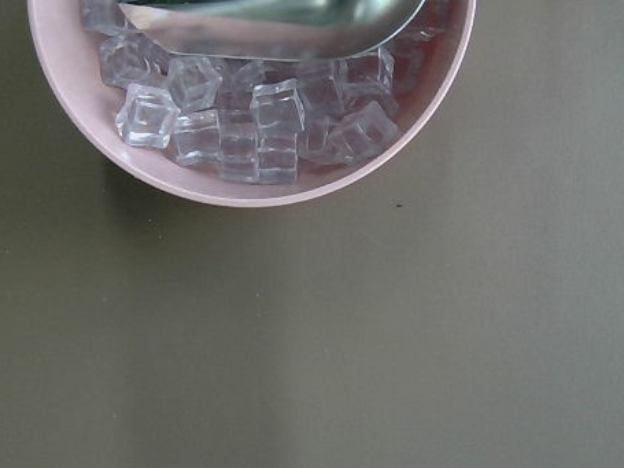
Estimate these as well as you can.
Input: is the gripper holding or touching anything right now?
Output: can't tell, no gripper fingers in view
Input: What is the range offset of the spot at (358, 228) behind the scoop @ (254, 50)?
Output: 0.072 m
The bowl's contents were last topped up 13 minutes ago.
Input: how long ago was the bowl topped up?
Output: 13 minutes ago
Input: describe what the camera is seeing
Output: A round bowl of clear ice-like cubes with a shiny metal scoop over it, sitting on a plain grey-brown surface.
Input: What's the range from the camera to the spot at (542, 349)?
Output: 0.365 m
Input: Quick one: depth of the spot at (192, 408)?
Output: 0.376 m
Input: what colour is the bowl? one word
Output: Pink
